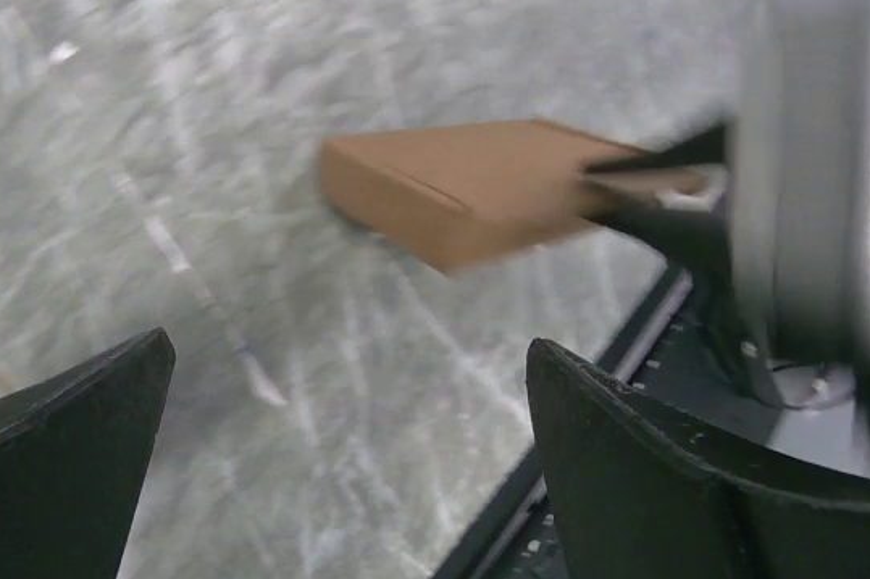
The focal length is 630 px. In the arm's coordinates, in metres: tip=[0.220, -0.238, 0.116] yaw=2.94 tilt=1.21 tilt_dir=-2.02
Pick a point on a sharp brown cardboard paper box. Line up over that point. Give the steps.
Sharp brown cardboard paper box: pixel (481, 191)
Where the gripper would land: (203, 380)
Offset right in the image ≈ 0.066 m
Offset up in the image ≈ 0.063 m
Image right, in the arm's axes = (cos(yaw), sin(yaw)) = (cos(2.94), sin(2.94)) = (-0.980, 0.200)
Image up, in the arm's axes = (-sin(yaw), cos(yaw)) = (-0.200, -0.980)
Move = offset right × image right + offset up × image up = 0.066 × (-0.980, 0.200) + 0.063 × (-0.200, -0.980) = (-0.077, -0.049) m
New position = tip + move = (0.220, -0.238) + (-0.077, -0.049) = (0.143, -0.287) m
Distance to move = √((-0.077)² + (-0.049)²) = 0.091 m
Lined up already (within 0.02 m)? 0.091 ≥ 0.02, so no
